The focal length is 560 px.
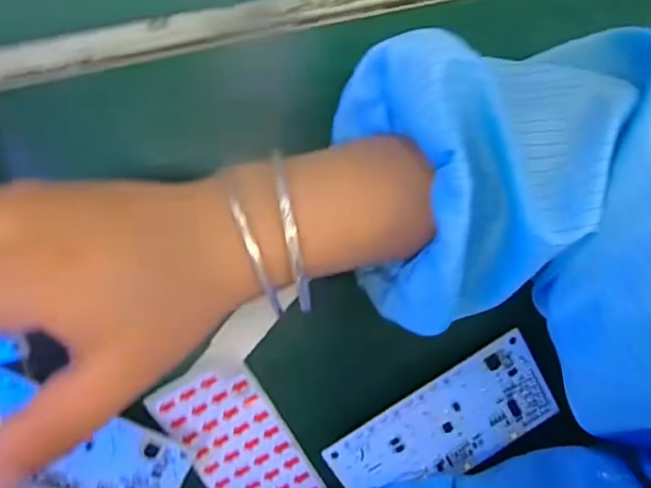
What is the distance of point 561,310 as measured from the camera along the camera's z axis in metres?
0.226

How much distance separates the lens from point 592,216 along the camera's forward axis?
19.4cm

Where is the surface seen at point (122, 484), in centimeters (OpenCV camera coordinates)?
(-9.8, 11.7, 27.1)

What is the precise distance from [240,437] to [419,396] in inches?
3.79

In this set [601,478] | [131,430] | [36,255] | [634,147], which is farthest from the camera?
[131,430]

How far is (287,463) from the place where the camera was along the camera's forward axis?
29.1 centimetres

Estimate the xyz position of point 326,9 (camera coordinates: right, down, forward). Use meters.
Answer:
(0.002, -0.110, 0.279)

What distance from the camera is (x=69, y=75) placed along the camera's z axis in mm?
278

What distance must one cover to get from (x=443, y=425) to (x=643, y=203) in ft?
0.464

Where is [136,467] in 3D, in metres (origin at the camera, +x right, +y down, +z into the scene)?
(-0.092, 0.109, 0.272)

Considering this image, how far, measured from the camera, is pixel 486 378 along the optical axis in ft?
0.900

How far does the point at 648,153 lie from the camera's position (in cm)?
20.1

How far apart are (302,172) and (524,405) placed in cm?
17.2

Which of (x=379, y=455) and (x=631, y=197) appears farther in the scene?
(x=379, y=455)

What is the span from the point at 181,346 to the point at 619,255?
0.530 feet

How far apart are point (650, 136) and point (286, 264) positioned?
140 millimetres

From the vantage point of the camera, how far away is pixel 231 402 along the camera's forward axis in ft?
0.945

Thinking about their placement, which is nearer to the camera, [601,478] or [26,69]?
[601,478]

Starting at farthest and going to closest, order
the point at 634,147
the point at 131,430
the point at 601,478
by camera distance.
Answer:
the point at 131,430
the point at 601,478
the point at 634,147

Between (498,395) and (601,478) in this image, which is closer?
(601,478)

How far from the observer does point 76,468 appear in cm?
26.9

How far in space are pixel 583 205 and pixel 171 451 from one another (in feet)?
0.699

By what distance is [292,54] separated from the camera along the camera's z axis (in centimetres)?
28.3
